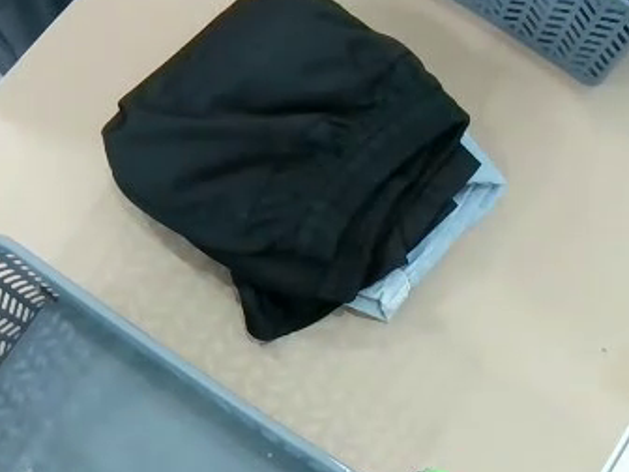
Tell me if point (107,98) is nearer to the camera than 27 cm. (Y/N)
N.

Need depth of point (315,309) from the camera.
47.7 cm.

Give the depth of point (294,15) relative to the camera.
46.6 cm.

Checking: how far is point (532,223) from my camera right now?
52.4 cm.

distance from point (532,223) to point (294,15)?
24.3 cm.

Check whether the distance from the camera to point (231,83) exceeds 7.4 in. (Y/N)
Y.

